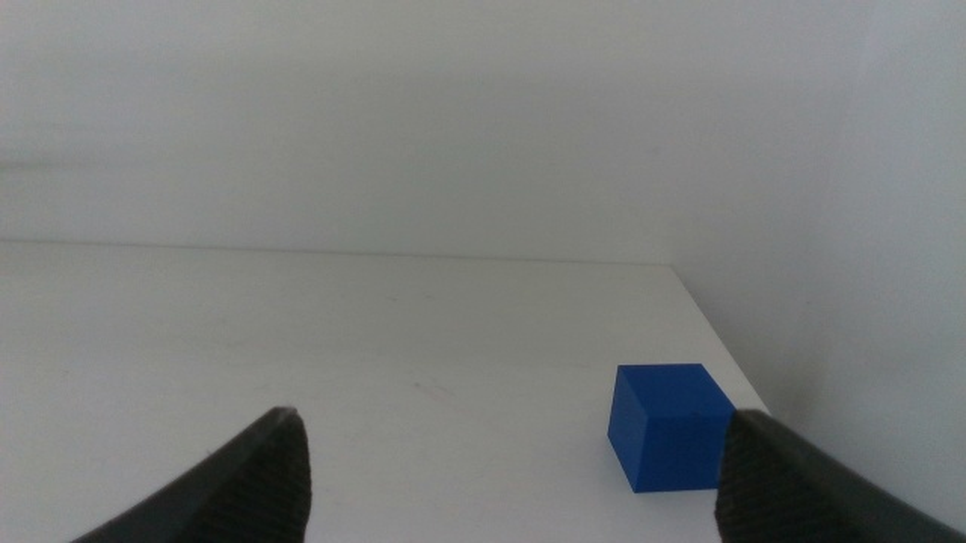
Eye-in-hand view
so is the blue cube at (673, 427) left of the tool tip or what no
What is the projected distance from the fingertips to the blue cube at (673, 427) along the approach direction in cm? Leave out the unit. 20.5
